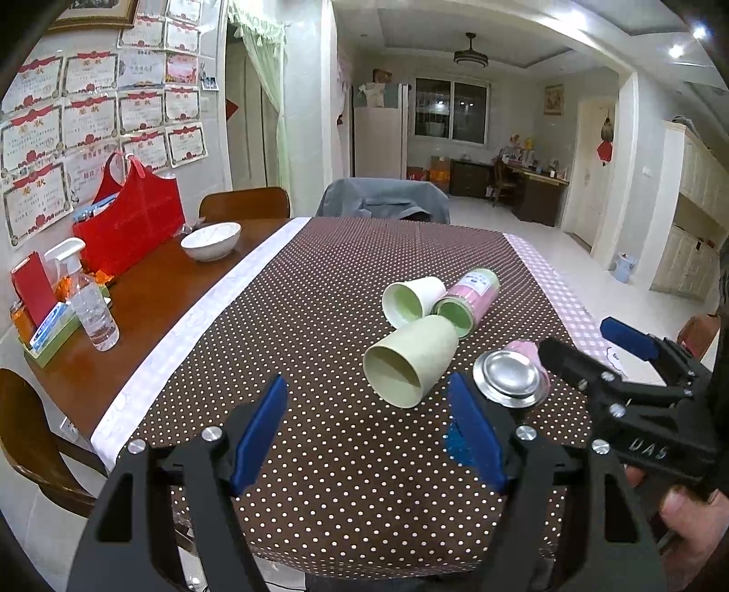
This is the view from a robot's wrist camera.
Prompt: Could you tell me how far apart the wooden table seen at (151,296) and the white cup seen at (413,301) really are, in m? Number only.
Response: 0.55

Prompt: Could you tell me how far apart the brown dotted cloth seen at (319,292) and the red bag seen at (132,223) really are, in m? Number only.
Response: 0.68

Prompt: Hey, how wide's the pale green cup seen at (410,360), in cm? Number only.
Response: 7

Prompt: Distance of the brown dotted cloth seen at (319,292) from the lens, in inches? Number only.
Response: 19

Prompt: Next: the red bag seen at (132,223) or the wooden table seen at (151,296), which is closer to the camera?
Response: wooden table

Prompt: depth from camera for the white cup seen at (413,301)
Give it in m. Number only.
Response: 0.41

